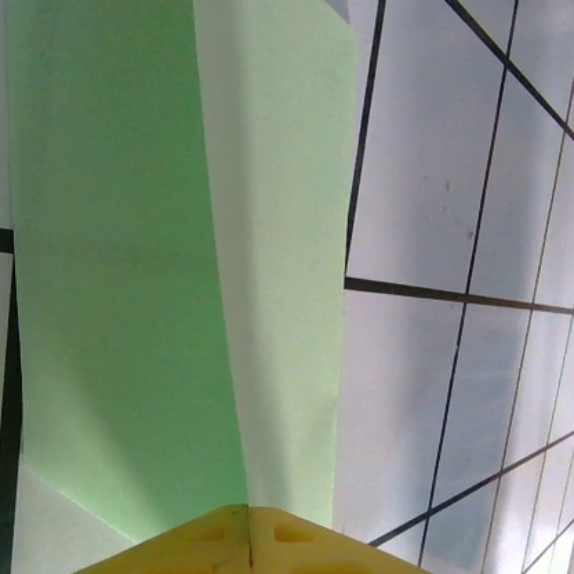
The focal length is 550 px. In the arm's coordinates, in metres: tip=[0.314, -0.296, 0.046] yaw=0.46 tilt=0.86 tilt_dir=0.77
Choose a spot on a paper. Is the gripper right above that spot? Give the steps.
Paper: at (127, 276)
Where the gripper would land: (127, 472)
Error right in the picture ≈ 0.002 m
Error up in the picture ≈ 0.042 m
Picture right, in the arm's axes = (cos(yaw), sin(yaw)) = (cos(0.46), sin(0.46)) = (0.896, 0.444)
Picture up, in the arm's axes = (-sin(yaw), cos(yaw)) = (-0.444, 0.896)
Move = error right * picture right + error up * picture up = 0.002 * (0.896, 0.444) + 0.042 * (-0.444, 0.896) = (-0.017, 0.039) m
New position = tip + move = (0.314, -0.296) + (-0.017, 0.039) = (0.297, -0.257) m
Distance to move = sqrt((-0.017)^2 + 0.039^2) = 0.043 m
Lined up (within 0.02 m)? 0.043 >= 0.02, so no
